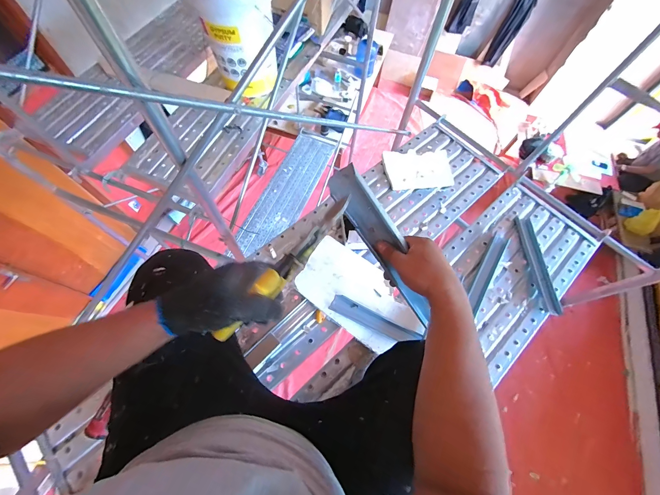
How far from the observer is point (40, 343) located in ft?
0.945

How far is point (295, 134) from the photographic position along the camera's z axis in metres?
2.729

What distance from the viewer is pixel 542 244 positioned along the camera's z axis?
99.0 centimetres

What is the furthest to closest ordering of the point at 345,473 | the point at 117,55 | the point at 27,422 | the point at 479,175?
the point at 479,175 > the point at 117,55 > the point at 345,473 > the point at 27,422

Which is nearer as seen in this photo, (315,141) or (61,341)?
(61,341)

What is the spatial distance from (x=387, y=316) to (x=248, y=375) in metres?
0.515

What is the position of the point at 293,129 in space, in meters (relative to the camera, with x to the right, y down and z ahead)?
(-0.349, -1.140, 2.691)

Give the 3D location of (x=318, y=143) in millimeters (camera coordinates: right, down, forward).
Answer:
(-105, -963, 2563)

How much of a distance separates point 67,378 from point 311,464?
0.289m

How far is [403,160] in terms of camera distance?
1.104 meters

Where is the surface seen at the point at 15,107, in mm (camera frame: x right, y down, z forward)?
(-1275, -569, 1130)

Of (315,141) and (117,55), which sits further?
(315,141)

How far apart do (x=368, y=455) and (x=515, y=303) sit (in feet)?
2.489

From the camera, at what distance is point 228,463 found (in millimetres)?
259

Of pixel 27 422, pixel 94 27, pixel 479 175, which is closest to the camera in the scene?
pixel 27 422

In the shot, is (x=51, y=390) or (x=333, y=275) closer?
(x=51, y=390)

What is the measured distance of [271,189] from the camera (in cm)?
237.2

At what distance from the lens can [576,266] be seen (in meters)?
0.948

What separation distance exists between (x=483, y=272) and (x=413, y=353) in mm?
643

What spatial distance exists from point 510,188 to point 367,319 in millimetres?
790

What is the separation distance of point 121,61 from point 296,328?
717 millimetres

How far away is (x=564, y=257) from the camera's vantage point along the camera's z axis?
0.971 m

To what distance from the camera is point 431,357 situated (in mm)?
364
